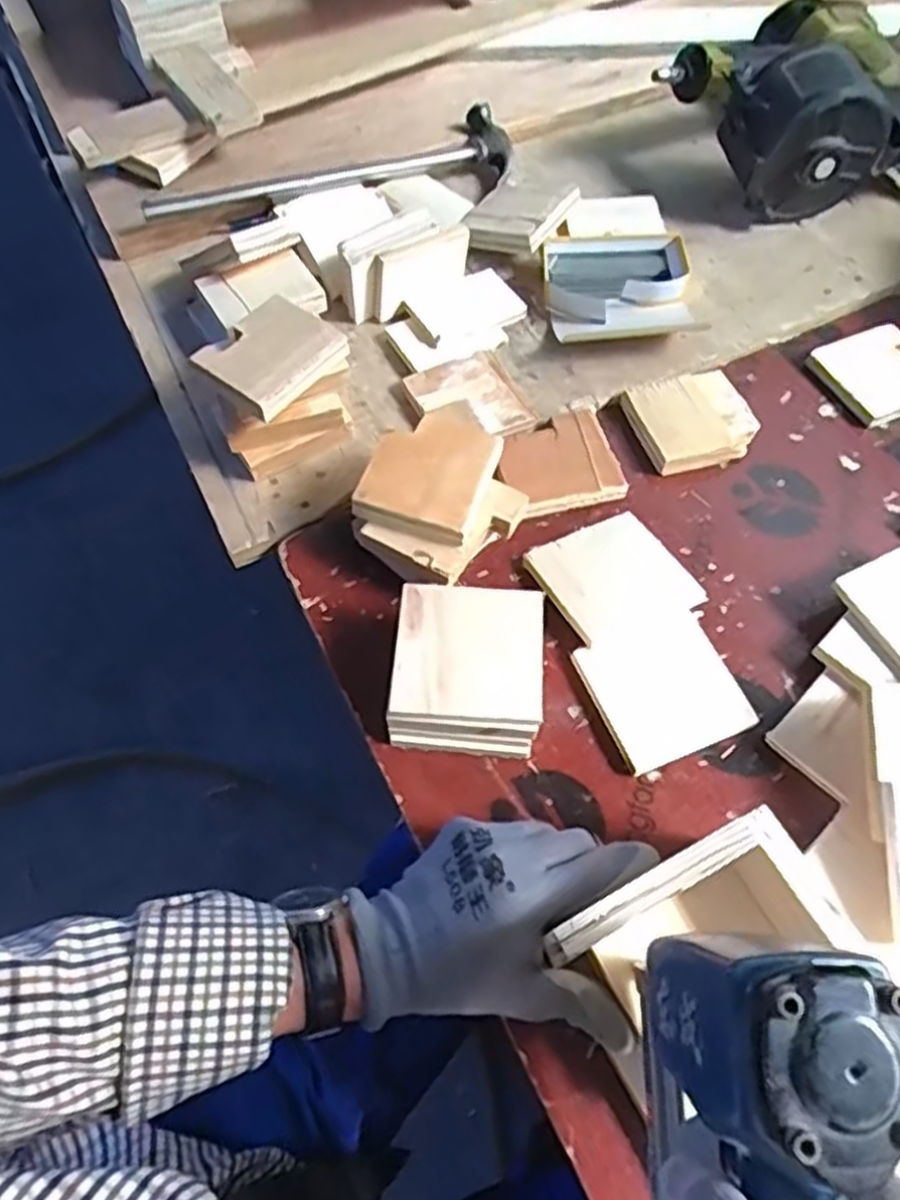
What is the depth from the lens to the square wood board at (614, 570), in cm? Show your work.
Edge pixels: (523, 555), (706, 599)
Real span across the view ≈ 13.5 cm
Span in pixels = √((706 - 523)² + (599 - 555)²) = 188 px
Focal length ≈ 770 px
Depth = focal length · real span / span in pixels = 770 · 13.5 / 188 = 55.3 cm
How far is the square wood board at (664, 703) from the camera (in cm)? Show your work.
Edge pixels: (630, 628), (697, 753)
Real span across the view ≈ 9.6 cm
Span in pixels = √((697 - 630)² + (753 - 628)²) = 142 px
Depth = focal length · real span / span in pixels = 770 · 9.6 / 142 = 52.1 cm
